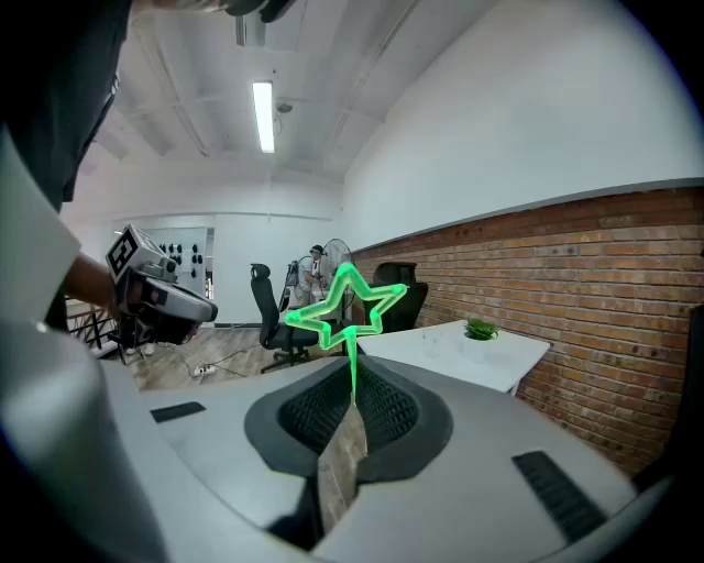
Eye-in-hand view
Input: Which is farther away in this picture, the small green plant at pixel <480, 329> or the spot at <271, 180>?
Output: The spot at <271, 180>.
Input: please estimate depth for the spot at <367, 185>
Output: 226 cm.
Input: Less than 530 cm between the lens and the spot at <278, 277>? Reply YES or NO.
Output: YES.
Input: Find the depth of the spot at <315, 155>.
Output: 271 cm.
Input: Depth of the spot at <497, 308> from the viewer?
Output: 82 cm.
